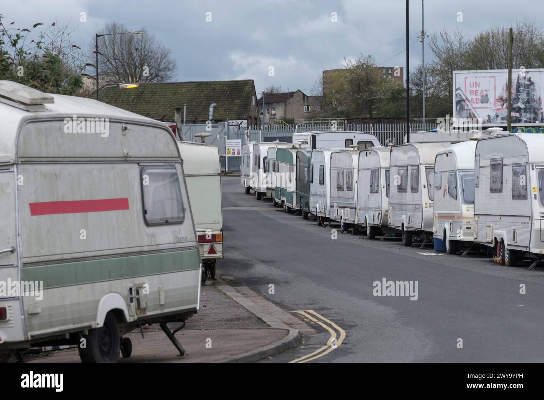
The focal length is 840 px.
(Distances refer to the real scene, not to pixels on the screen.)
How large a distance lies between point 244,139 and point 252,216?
33492 mm

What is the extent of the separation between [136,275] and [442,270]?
11.2 m

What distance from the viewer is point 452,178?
77.9 ft

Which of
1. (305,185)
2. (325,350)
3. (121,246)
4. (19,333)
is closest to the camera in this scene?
(19,333)

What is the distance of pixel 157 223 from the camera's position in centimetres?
973

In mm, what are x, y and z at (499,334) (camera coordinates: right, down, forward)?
(2980, 1771, 11031)

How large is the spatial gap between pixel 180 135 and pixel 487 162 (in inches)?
313

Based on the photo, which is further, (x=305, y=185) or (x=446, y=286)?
(x=305, y=185)

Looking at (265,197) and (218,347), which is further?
(265,197)

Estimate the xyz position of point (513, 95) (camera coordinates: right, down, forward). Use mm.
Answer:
(16309, -7058, 56812)

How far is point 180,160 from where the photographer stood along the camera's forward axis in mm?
10477

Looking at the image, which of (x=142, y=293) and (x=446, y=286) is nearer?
(x=142, y=293)

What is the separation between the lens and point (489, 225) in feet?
69.7

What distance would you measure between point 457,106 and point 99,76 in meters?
32.6

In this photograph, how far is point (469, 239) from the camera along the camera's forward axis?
2292 cm

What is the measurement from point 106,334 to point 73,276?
103 centimetres

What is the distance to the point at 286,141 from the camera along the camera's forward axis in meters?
70.4

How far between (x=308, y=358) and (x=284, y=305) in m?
5.07

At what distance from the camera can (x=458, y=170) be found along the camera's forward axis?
923 inches

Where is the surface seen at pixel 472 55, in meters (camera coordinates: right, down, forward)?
(16.56, -11.97, 69.38)

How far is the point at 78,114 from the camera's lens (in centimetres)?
873

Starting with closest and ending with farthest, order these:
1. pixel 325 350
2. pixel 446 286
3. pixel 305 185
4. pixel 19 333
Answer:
pixel 19 333, pixel 325 350, pixel 446 286, pixel 305 185

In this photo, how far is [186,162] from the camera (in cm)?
1800
